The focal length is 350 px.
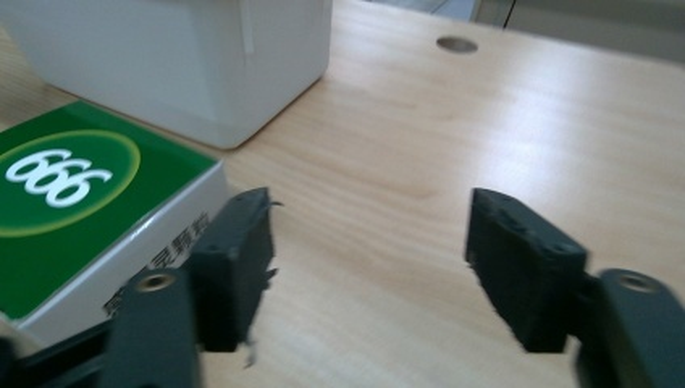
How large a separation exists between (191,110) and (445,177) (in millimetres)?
178

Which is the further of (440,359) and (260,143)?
(260,143)

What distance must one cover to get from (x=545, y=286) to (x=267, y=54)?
223 mm

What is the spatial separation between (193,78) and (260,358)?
6.35 inches

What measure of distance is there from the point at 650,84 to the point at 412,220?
34.4 centimetres

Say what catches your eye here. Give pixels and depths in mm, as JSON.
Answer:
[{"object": "box", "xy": [176, 55], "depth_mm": 204}, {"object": "carton", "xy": [73, 210], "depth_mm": 112}]

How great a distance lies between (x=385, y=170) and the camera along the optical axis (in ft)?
0.814

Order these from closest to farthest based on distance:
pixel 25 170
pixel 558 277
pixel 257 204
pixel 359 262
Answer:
1. pixel 558 277
2. pixel 257 204
3. pixel 25 170
4. pixel 359 262

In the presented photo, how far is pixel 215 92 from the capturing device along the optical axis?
0.699 ft

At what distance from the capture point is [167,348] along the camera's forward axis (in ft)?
0.167

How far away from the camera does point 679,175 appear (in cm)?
26.0

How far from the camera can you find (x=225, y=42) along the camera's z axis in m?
0.198

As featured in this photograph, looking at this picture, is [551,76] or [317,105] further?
[551,76]

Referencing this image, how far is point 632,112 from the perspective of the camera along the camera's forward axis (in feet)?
1.062

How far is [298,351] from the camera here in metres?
0.158

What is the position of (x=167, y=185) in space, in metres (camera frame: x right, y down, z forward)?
(-0.061, -0.003, 0.123)

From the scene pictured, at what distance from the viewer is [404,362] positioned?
0.156 meters

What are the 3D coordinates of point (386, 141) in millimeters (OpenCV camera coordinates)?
(35, -40, 273)
